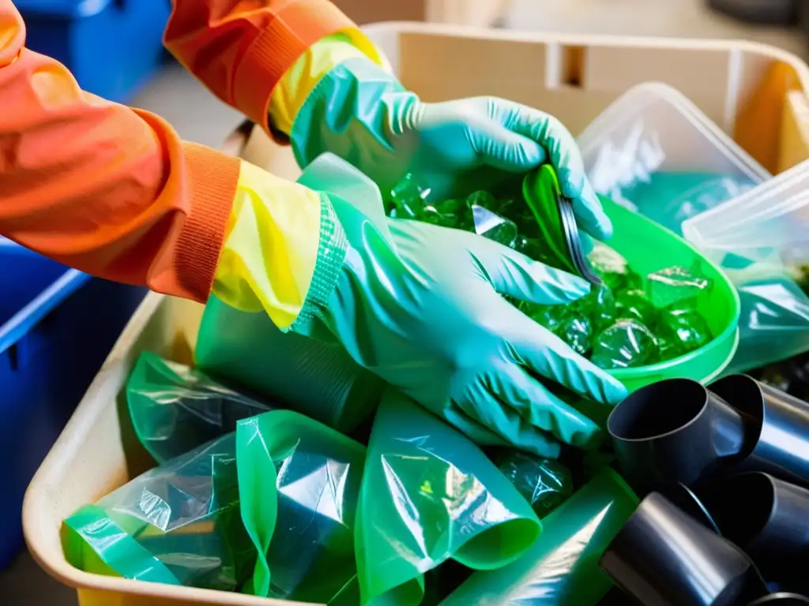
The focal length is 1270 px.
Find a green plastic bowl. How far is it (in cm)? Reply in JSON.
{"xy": [713, 308], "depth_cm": 88.6}
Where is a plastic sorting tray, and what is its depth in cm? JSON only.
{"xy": [665, 157], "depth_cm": 107.3}
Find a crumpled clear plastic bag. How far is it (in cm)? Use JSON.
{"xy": [169, 525], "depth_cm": 76.0}
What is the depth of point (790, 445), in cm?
73.3
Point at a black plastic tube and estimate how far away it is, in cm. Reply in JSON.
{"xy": [675, 434], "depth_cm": 70.8}
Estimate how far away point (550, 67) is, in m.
1.122
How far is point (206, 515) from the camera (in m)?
0.769
